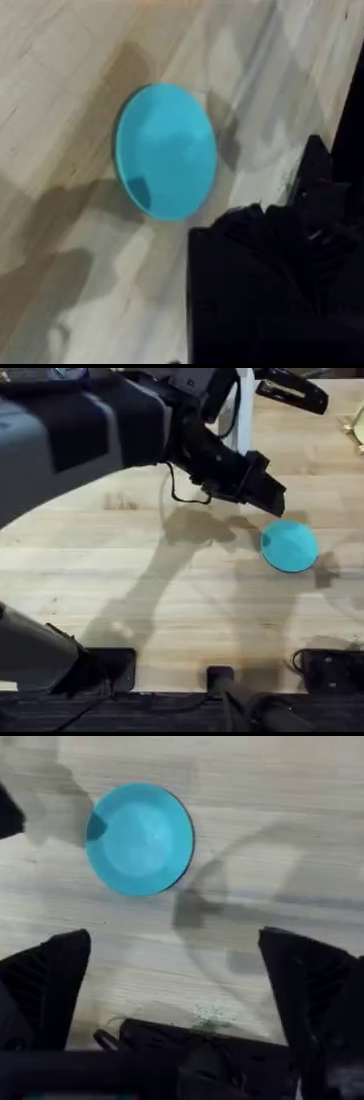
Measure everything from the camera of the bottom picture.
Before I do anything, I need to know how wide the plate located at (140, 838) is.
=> 117 millimetres
